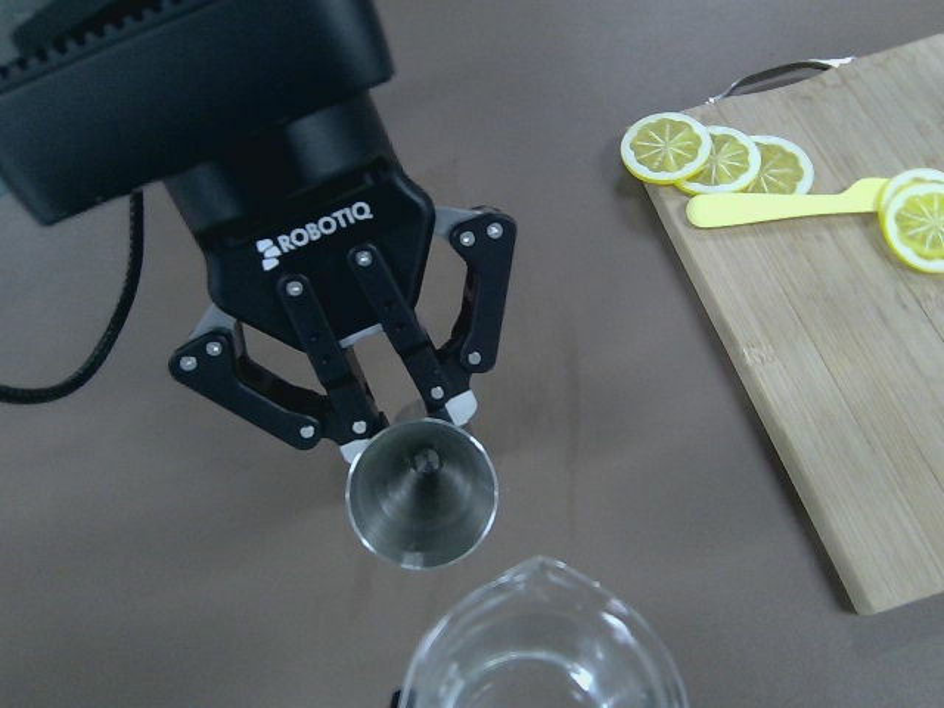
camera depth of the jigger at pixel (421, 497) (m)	0.25
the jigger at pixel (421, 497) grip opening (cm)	5
